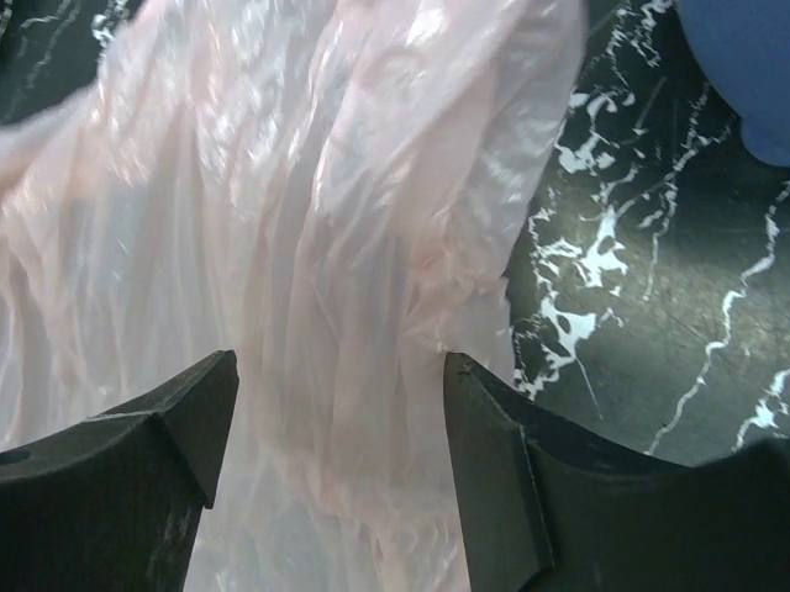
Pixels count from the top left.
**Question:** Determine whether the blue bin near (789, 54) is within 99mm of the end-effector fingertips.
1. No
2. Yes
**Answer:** 1

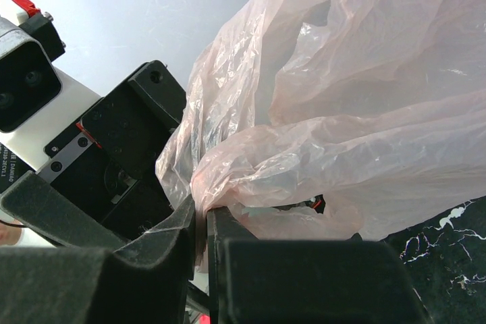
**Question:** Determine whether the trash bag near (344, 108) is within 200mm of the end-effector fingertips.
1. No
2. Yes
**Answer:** 2

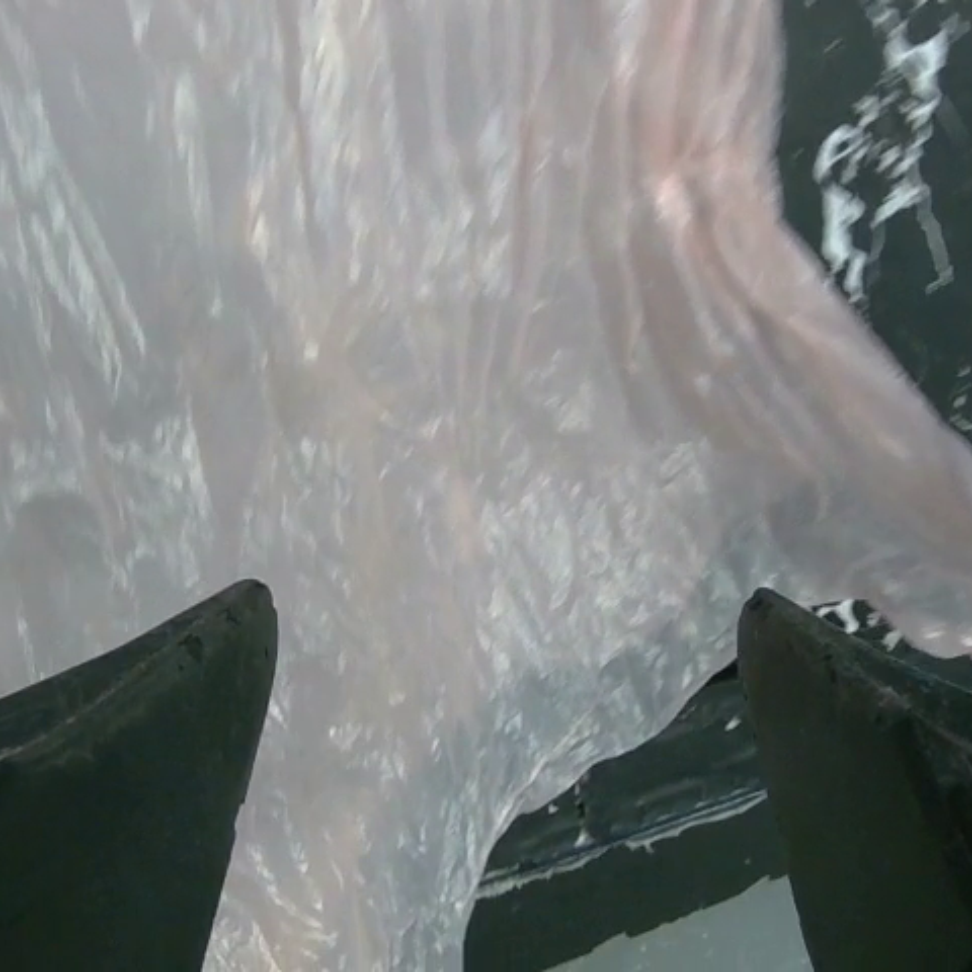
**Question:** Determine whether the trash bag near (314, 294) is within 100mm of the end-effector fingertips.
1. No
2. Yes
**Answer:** 1

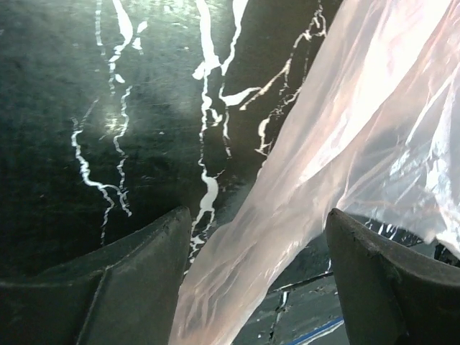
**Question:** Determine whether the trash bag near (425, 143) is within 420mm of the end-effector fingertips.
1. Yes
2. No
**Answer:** 1

